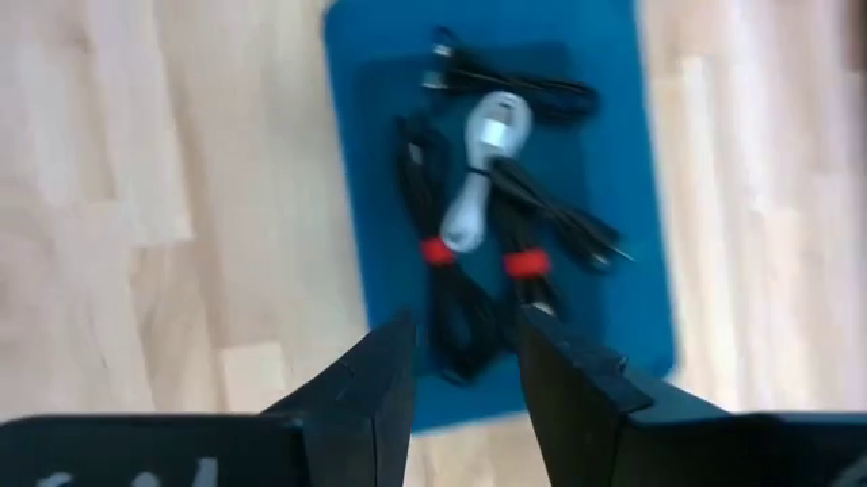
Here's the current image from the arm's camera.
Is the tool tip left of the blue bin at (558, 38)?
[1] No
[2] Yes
2
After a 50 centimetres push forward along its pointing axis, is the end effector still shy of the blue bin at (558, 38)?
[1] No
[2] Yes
1
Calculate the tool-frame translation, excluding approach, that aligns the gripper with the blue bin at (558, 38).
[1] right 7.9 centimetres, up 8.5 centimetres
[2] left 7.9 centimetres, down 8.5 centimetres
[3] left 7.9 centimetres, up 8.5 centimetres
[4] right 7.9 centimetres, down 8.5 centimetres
1
